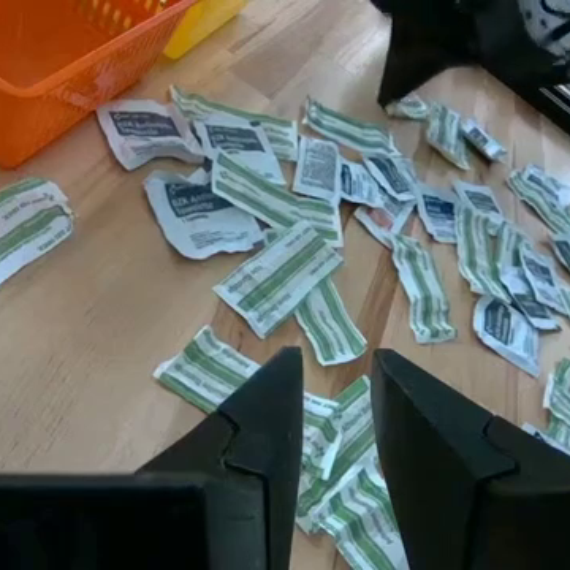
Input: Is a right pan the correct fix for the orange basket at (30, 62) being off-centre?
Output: no
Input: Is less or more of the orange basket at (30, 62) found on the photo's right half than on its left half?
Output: less
